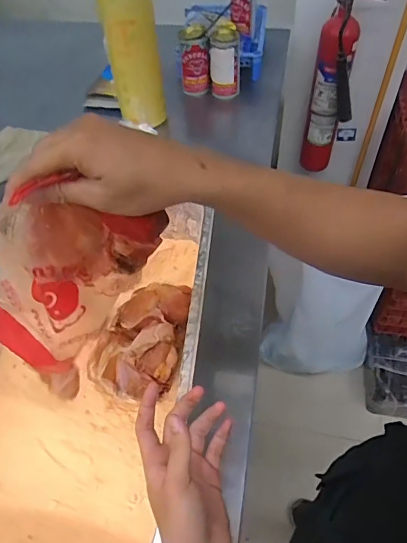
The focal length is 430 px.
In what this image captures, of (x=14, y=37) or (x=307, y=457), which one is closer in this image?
(x=14, y=37)

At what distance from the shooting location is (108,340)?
2.090 feet

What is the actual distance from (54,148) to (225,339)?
0.44 meters

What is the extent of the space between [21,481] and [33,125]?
108.1 cm

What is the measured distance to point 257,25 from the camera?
132.5 cm

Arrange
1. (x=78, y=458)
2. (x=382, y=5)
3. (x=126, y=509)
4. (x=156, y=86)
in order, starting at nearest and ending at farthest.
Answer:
(x=126, y=509), (x=78, y=458), (x=156, y=86), (x=382, y=5)

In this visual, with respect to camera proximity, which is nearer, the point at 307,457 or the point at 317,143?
the point at 307,457

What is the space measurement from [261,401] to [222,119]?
37.93 inches

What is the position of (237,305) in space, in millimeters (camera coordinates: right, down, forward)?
(57, 56, 721)

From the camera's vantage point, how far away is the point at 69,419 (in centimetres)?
59.3

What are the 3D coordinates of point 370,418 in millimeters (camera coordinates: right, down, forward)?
(576, 507, 1480)

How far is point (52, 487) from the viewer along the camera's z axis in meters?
0.54

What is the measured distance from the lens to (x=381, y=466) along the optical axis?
416 millimetres

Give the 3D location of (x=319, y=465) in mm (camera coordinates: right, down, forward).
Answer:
(368, 615, 1364)

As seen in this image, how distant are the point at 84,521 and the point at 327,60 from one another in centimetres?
132.2

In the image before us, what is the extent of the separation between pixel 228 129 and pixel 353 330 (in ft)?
2.41

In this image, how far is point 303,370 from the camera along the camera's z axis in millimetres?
1495

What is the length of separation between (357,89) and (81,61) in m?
0.93

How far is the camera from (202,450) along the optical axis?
0.44m

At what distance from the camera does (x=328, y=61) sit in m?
1.28

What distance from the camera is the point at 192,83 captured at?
1.08 m

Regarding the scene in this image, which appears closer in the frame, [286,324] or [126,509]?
[126,509]

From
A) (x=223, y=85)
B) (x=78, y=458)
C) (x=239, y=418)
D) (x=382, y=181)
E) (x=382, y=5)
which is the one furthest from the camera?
(x=382, y=181)
